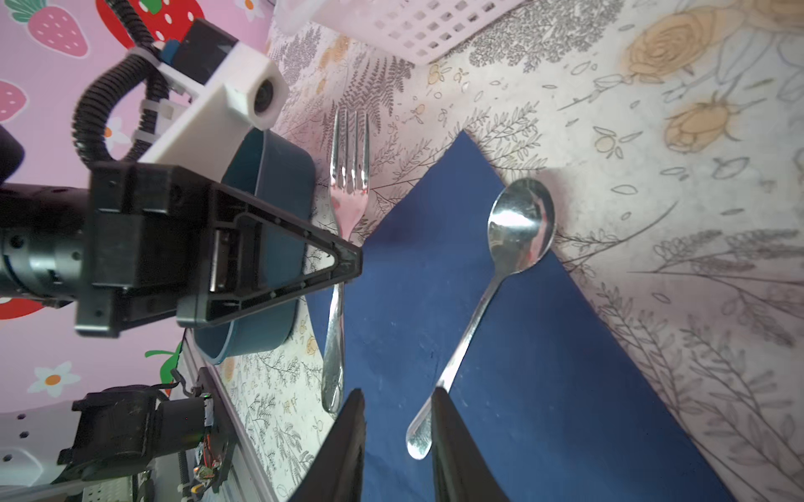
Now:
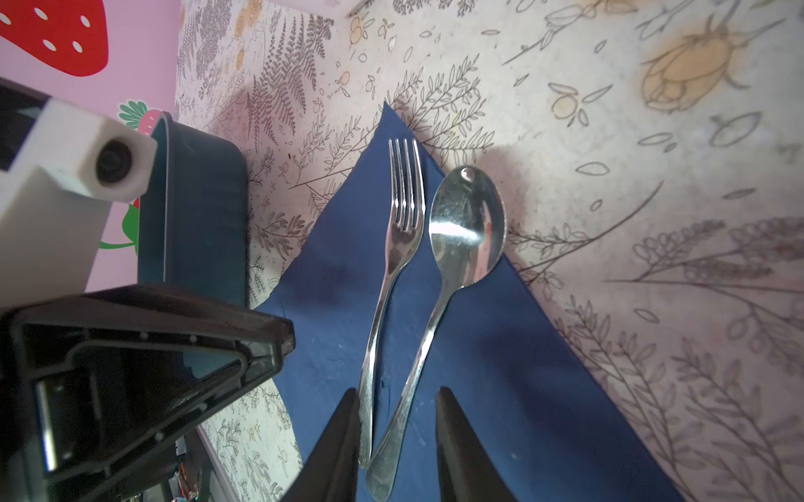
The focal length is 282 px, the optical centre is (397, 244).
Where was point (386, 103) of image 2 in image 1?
[457, 130]
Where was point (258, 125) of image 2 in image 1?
[332, 139]
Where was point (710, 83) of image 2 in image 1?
[714, 136]
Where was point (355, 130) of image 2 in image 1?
[425, 149]
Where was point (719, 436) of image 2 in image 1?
[714, 388]
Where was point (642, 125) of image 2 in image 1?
[663, 161]
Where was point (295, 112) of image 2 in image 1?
[370, 132]
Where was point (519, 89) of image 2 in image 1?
[569, 129]
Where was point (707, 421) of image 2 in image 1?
[705, 377]
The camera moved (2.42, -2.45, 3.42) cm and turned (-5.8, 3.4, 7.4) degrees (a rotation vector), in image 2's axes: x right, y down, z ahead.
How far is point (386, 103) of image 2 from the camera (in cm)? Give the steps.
Match in image 1: (457, 130)
Lens distortion: small, but non-square pixels can throw off triangulation
Depth ≈ 15.4 cm
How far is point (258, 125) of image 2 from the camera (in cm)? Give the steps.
Match in image 1: (332, 139)
Lens distortion: small
Corrected for the turn = (332, 139) rotated by (5.8, -3.4, -7.4) degrees = (295, 114)
Disparity in x = 295 - 258 = 37 px
Pixels from centre = 295 - 397 = -102 px
Depth = (focal length · move right - pixels from centre · move ahead) / disparity = (282 · 2.42 - (-102) · 3.42) / 37 = (682.44 - (-348.84)) / 37 = 1031.28 / 37 = 27.9 cm
